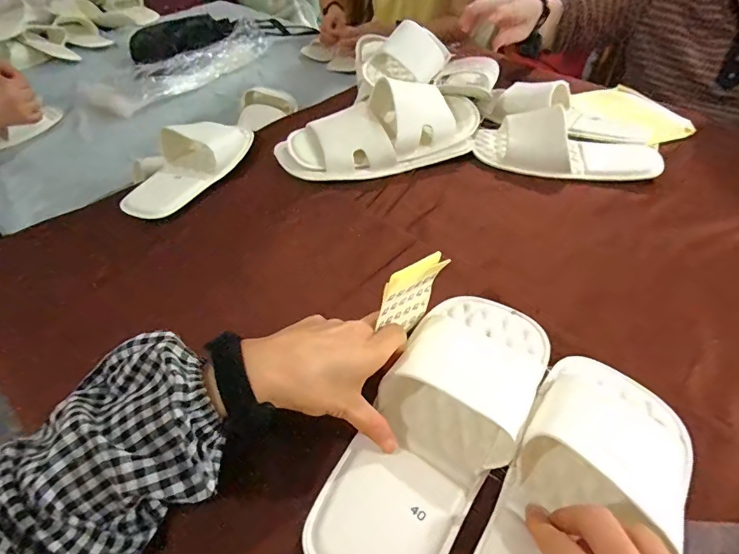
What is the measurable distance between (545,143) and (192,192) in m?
0.471

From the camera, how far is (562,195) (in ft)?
1.940

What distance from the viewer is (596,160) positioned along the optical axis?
607 millimetres

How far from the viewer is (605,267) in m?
0.511

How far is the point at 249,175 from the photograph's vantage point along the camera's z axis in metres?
0.562

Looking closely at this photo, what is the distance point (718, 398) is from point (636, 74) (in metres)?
0.762

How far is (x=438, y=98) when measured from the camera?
59.8 centimetres

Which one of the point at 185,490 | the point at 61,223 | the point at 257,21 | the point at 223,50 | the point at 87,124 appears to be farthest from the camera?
the point at 257,21

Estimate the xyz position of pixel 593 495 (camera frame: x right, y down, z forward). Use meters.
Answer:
(0.160, 0.158, 0.322)

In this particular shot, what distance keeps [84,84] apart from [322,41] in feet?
1.927

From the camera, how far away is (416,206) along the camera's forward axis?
0.544 meters

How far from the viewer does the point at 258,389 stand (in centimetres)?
26.6

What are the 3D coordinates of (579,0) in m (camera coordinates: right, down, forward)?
(0.408, -0.546, 0.876)

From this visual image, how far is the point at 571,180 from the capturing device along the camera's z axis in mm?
604

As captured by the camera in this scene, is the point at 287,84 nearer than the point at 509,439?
No

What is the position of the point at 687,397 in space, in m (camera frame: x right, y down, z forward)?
(0.276, 0.106, 0.401)

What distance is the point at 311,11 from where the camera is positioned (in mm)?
1523

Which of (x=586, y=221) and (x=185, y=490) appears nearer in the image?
(x=185, y=490)

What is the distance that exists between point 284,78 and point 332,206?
0.665 metres

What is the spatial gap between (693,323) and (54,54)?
1.363m

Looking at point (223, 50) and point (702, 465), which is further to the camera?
point (223, 50)

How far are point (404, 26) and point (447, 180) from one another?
268mm

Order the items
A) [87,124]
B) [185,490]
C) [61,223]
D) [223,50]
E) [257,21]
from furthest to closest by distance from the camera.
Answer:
[257,21]
[223,50]
[87,124]
[61,223]
[185,490]
